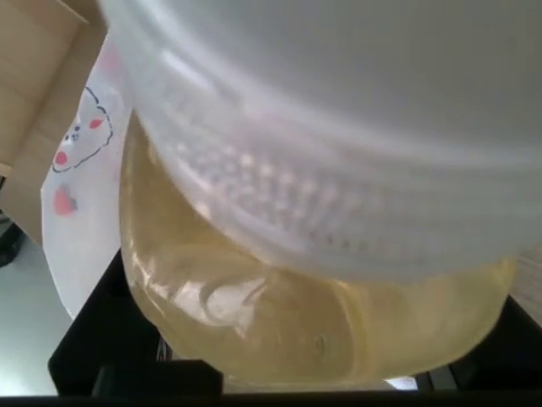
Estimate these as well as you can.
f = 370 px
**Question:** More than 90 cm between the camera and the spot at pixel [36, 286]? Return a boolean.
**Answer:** true

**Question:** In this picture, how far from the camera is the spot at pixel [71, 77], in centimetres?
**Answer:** 55.3 cm

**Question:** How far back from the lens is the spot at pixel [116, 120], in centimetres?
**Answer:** 31.0 cm

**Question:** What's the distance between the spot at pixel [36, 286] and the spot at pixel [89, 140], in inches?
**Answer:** 60.7 in

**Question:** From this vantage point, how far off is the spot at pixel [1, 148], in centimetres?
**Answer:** 56.2 cm

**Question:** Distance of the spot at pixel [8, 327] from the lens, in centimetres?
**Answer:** 151.2 cm

